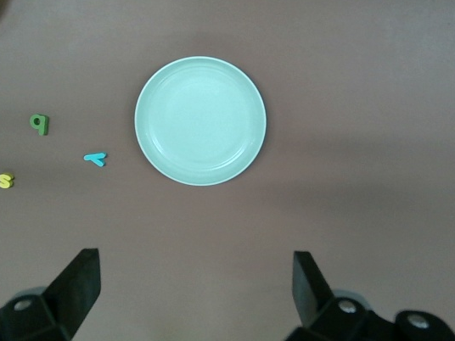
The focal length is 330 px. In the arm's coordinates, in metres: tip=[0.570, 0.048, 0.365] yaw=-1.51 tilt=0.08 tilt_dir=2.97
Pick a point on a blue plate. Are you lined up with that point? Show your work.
Blue plate: at (200, 116)
Going straight down, the gripper lands at: (216, 132)
Offset right in the picture ≈ -0.023 m
Offset up in the picture ≈ 0.025 m
Picture right, in the arm's axes = (cos(yaw), sin(yaw)) = (cos(-1.51), sin(-1.51)) = (0.061, -0.998)
Picture up, in the arm's axes = (-sin(yaw), cos(yaw)) = (0.998, 0.061)
Move = offset right × picture right + offset up × picture up = -0.023 × (0.061, -0.998) + 0.025 × (0.998, 0.061) = (0.024, 0.024) m
Target = tip + move = (0.570, 0.048) + (0.024, 0.024) = (0.594, 0.072) m
Length of the move = √(0.024² + 0.024²) = 0.034 m
Lined up (within 0.02 m)? 0.034 ≥ 0.02, so no
